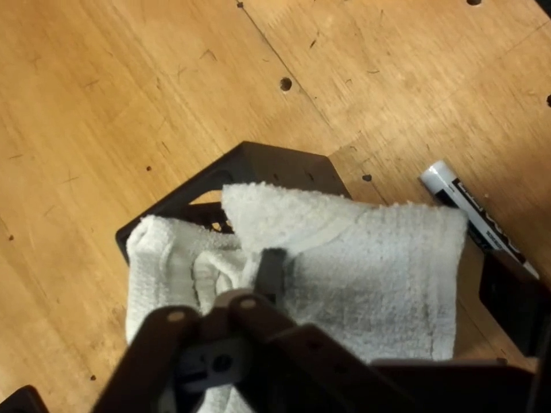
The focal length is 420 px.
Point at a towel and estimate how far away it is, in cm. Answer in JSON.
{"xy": [372, 254], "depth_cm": 14.8}
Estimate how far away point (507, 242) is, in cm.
25.2
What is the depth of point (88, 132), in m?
0.362
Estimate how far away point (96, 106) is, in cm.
35.7
